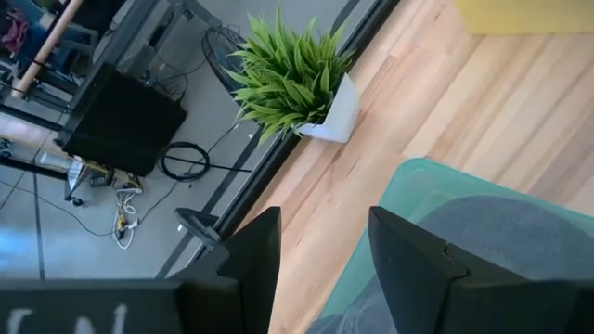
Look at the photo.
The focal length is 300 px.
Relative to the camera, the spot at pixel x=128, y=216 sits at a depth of 213.4 centimeters.
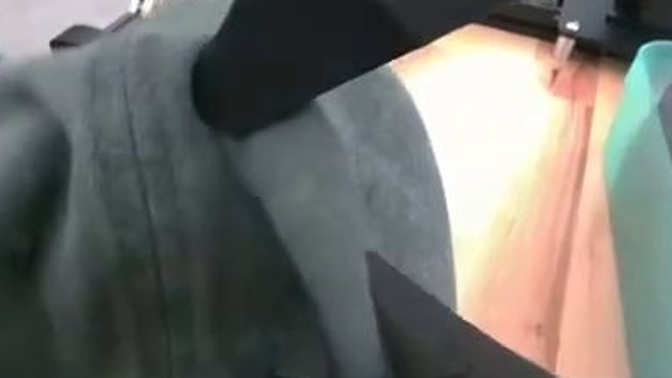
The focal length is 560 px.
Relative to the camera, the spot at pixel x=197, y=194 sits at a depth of 9.7 centimeters.
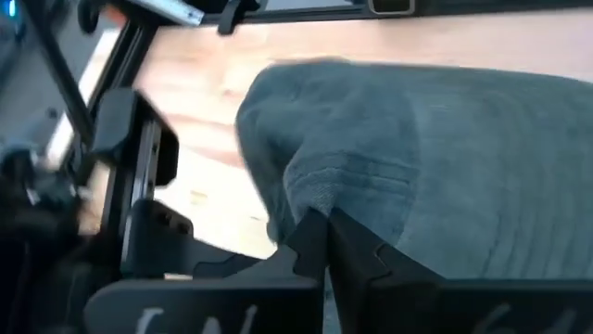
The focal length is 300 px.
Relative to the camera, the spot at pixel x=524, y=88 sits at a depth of 23.0 centimeters.
